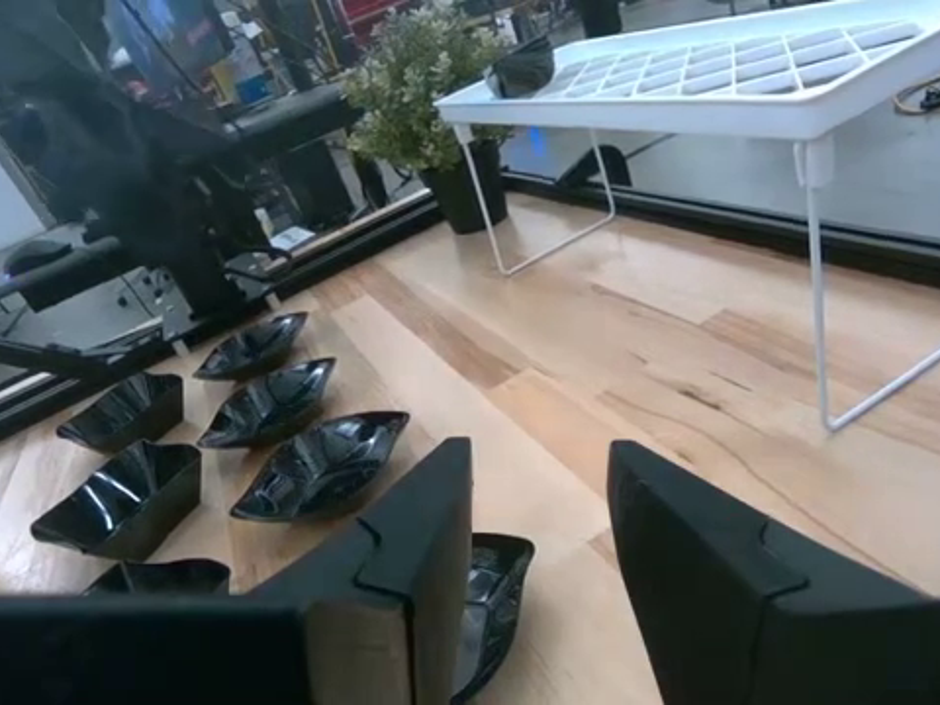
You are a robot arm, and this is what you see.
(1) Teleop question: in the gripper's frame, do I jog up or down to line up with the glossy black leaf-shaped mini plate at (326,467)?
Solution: It's down.
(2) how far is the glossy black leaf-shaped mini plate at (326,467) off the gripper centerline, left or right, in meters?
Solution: 0.099 meters left, approximately.
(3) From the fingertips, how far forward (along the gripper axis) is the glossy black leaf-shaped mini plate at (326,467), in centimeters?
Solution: Something like 22.0 centimeters.
